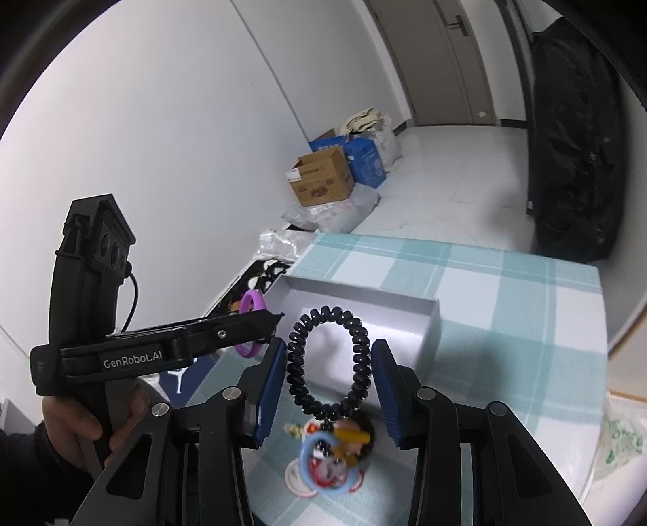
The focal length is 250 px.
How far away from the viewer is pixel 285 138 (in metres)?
1.137

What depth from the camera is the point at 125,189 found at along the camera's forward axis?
2.133 ft

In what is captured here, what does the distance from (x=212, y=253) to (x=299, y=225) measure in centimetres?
45.0

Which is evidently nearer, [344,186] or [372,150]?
[344,186]

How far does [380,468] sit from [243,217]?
3.683 ft

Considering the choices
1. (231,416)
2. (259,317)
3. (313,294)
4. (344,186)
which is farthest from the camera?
(344,186)

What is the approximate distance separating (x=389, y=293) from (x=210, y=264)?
3.281 feet

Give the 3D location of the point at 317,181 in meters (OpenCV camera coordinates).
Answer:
(-0.059, -0.464, 1.101)

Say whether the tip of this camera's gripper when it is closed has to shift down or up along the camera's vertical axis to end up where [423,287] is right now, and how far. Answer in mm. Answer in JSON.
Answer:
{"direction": "up", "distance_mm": 28}

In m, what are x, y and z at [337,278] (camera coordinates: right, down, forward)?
(0.010, -0.003, 0.341)

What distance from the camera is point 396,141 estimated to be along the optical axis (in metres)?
1.441

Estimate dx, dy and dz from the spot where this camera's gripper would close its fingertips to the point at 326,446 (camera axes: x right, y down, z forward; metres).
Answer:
(-0.004, 0.104, 0.049)

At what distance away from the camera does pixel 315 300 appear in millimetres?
293

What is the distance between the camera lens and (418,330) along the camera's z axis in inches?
8.93

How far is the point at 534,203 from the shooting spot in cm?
72.4

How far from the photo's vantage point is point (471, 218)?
0.922 meters

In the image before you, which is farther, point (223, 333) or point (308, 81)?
point (308, 81)

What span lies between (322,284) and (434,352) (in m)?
0.130

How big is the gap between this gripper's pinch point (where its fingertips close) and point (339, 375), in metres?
0.120

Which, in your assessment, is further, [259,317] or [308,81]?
[308,81]

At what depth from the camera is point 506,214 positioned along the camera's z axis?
847 mm

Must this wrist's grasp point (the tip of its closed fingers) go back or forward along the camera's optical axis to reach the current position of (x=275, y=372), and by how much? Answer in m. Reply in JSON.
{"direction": "back", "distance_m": 0.035}

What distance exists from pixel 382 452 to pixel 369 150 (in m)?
1.384

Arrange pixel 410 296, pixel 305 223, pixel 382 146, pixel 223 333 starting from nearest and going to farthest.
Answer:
pixel 223 333
pixel 410 296
pixel 305 223
pixel 382 146

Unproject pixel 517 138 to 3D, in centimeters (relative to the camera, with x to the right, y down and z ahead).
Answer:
(145.0, -110.0, 127.7)

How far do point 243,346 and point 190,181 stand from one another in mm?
968

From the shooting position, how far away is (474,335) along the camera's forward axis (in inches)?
8.24
